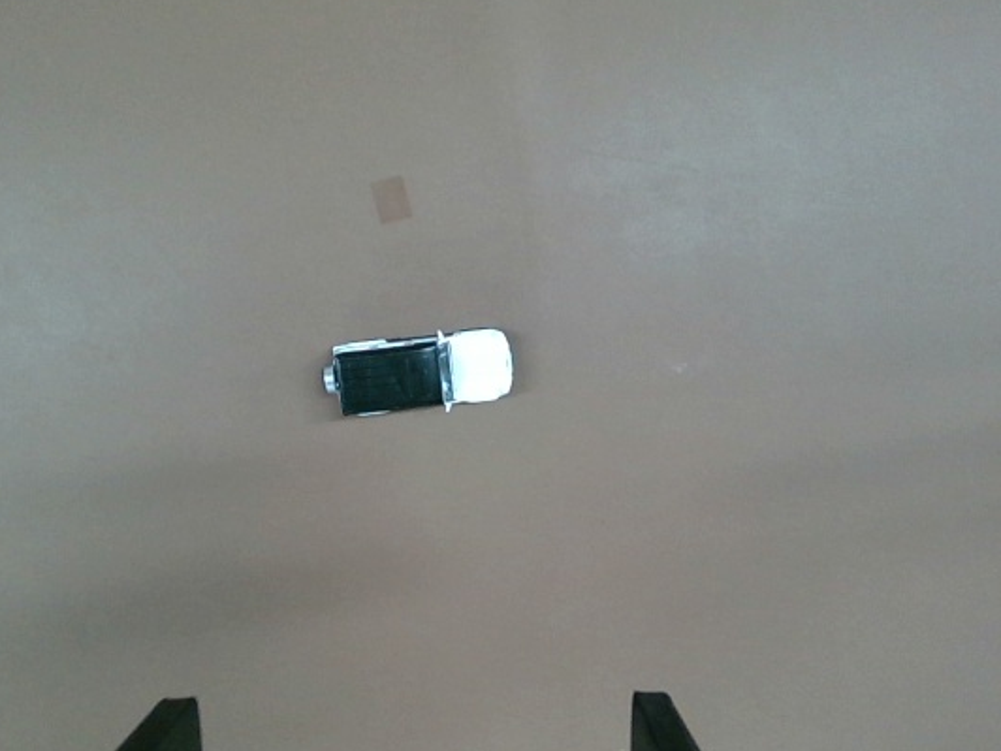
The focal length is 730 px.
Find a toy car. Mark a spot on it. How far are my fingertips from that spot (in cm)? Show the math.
Where the fingertips would meet: at (420, 711), depth: about 16.4 cm
Toy car: at (420, 371), depth: about 51.8 cm
Ahead = object depth - fingertip depth = 51.8 - 16.4 = 35.4 cm
Right of the fingertips: about -2.2 cm
Down from the fingertips: about -10.7 cm
Straight-line distance = sqrt(ahead^2 + right^2 + down^2) = sqrt(35.4^2 + (-2.2)^2 + (-10.7)^2) = 37.0 cm
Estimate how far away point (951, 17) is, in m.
0.511
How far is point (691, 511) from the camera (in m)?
0.567
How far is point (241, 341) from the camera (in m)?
0.536
